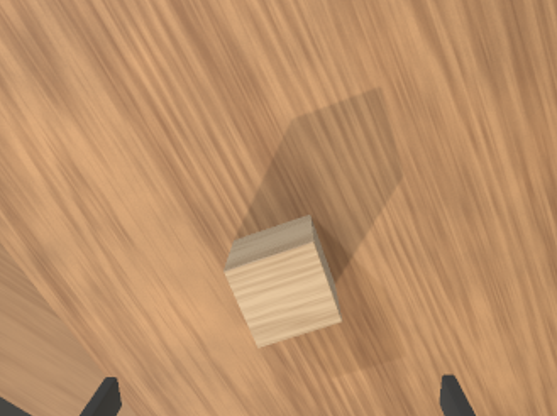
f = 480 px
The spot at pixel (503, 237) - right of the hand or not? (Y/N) Y.
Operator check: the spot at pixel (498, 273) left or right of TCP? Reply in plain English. Going by the photo, right.
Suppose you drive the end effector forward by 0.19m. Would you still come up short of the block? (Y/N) N.
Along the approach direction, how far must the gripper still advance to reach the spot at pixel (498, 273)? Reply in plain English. 0.12m or so.
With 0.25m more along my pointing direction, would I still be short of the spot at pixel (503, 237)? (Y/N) N.
